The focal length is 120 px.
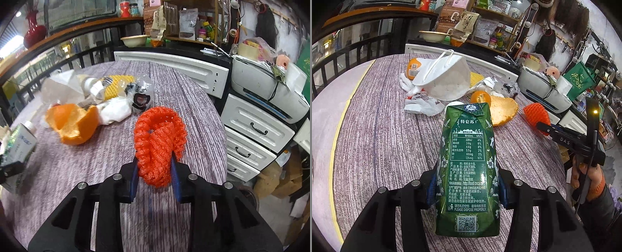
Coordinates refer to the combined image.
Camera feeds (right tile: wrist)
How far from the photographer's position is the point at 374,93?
20.0 centimetres

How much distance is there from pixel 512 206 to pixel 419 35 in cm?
139.5

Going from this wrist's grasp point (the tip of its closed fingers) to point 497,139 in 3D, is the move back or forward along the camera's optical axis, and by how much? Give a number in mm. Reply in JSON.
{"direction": "forward", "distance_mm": 80}

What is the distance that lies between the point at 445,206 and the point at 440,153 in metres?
0.041

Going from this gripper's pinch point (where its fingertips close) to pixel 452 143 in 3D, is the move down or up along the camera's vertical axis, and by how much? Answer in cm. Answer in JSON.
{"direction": "up", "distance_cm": 2.4}

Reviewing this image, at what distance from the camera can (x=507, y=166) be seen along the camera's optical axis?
17.6 cm

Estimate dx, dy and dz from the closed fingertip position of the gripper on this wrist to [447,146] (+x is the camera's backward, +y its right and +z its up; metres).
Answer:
(0.038, -0.016, 0.022)

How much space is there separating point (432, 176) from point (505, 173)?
2.23 inches

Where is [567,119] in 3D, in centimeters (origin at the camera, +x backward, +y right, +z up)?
(-66.4, 76.1, 8.3)

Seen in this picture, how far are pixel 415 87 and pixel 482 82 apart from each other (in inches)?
5.68

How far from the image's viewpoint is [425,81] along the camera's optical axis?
0.594 feet

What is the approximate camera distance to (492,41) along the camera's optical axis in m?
0.701

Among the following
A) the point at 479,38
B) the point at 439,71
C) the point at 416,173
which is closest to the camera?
the point at 416,173

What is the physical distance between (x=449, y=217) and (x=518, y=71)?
72.4 centimetres

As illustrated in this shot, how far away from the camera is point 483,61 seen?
0.590m

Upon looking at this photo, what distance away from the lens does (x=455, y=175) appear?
0.260 ft

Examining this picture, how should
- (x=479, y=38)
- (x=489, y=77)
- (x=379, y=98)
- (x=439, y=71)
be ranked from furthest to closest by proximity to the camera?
1. (x=479, y=38)
2. (x=489, y=77)
3. (x=379, y=98)
4. (x=439, y=71)

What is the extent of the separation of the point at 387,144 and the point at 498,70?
25.73 inches

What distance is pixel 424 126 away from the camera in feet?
0.600

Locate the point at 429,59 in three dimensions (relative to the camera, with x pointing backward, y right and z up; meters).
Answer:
(-0.238, -0.091, 0.168)

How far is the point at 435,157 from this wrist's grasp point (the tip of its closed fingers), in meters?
0.050

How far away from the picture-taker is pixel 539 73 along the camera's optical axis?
57.6 centimetres

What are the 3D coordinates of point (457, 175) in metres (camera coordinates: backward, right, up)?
(-0.079, -0.007, -0.032)

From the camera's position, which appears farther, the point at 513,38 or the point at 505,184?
the point at 513,38

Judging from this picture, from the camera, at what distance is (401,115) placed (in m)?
0.184

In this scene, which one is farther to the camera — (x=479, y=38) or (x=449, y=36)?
(x=479, y=38)

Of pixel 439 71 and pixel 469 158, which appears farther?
pixel 439 71
